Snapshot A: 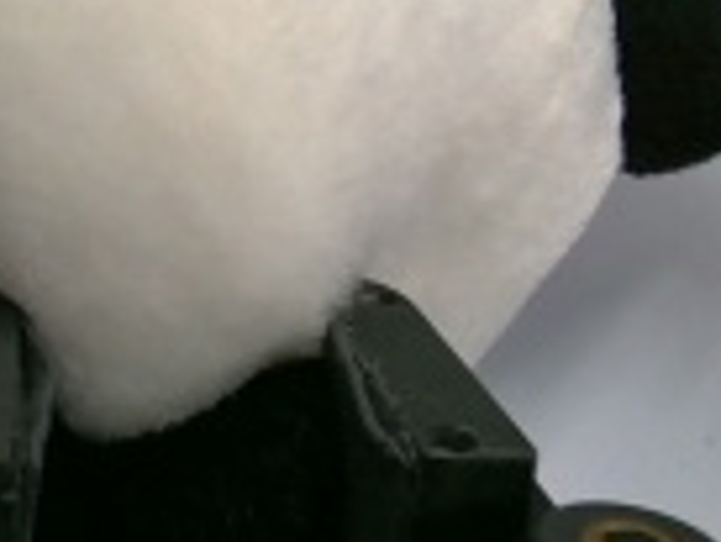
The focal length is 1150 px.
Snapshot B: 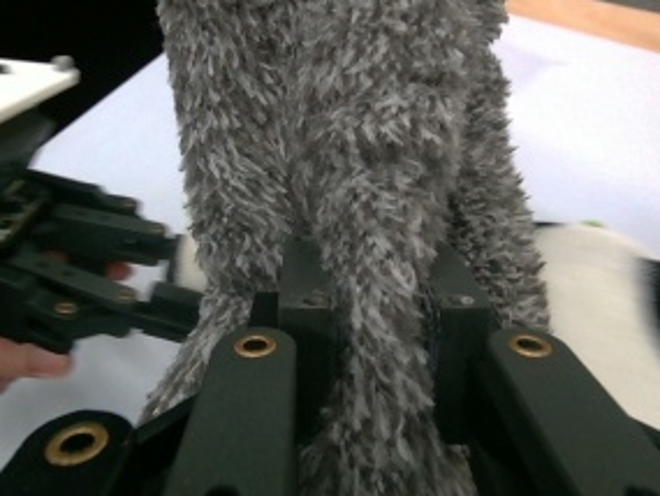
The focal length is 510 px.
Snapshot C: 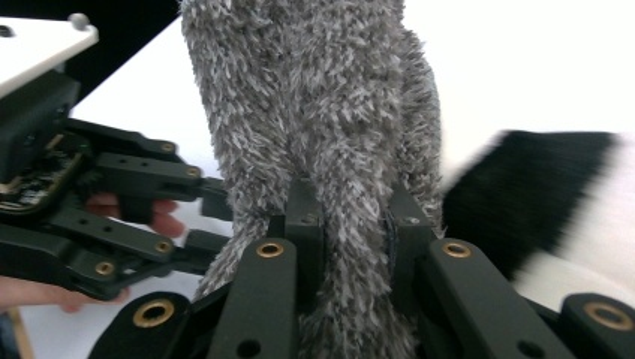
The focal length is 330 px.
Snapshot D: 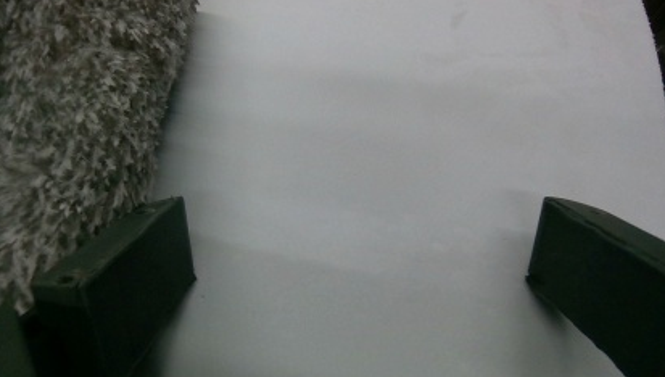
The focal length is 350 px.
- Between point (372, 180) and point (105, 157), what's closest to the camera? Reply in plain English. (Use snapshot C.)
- Point (372, 180) is nearer.
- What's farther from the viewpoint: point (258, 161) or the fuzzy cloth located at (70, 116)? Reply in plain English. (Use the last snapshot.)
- It's point (258, 161).
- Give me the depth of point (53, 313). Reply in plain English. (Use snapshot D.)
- About 0.051 metres.
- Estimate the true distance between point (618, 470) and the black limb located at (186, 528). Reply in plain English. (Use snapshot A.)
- Best guess: 0.193 metres.
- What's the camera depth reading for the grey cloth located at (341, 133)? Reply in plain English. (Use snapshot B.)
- Roughly 0.087 metres from the viewpoint.
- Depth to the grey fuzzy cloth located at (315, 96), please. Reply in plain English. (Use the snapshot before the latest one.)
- It's roughly 0.090 metres from the lens.
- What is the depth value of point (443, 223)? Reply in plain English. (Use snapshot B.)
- Estimated at 0.088 metres.
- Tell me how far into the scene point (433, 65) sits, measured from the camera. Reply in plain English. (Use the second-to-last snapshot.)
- Its depth is about 0.264 metres.
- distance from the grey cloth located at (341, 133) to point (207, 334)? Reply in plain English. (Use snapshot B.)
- Somewhere around 0.045 metres.
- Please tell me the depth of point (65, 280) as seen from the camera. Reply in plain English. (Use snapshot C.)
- Estimated at 0.126 metres.
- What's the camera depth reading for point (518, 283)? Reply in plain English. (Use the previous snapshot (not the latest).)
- I'd estimate 0.176 metres.
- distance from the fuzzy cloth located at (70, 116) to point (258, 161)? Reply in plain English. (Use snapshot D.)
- Best guess: 0.053 metres.
